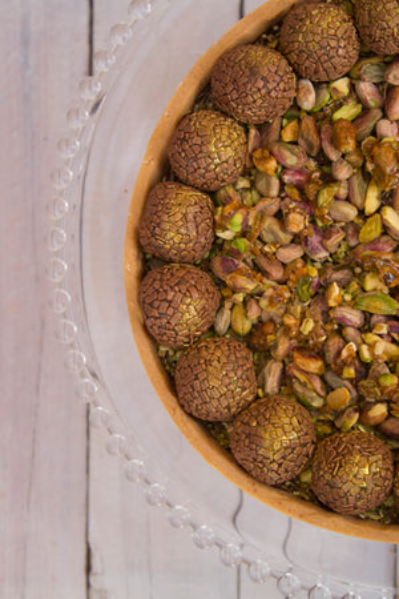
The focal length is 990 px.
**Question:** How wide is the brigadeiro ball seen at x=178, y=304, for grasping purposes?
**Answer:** 3.1 cm.

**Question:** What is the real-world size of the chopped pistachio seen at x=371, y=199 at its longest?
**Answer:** 1.4 cm.

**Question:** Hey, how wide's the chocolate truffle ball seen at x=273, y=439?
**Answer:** 3.2 cm.

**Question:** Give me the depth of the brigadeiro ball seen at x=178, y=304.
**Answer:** 36.5 cm.

